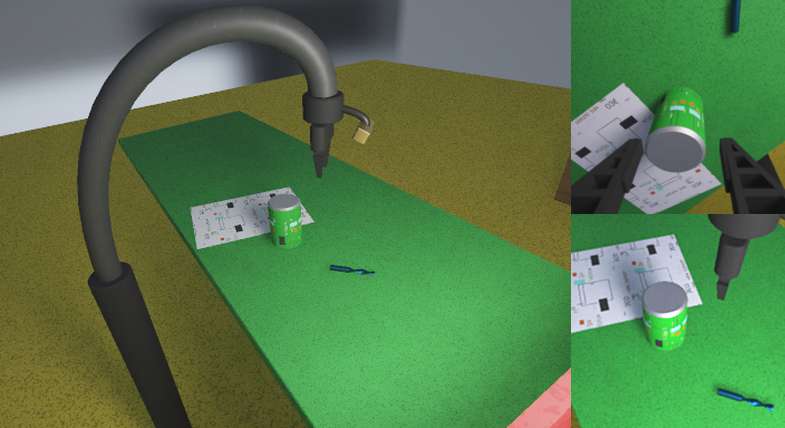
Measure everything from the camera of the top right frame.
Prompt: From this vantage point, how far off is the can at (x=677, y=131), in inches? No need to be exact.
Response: Depth: 8in.

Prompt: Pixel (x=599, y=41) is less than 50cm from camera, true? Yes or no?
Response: yes

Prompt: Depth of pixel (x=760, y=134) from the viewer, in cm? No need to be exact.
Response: Pixel (x=760, y=134) sits about 34cm away.

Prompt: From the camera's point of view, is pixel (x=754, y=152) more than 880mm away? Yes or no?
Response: no

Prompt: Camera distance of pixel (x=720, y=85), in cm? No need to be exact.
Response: Roughly 30cm from the viewpoint.

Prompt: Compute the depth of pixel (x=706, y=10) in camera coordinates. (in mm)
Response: It's 241mm away.

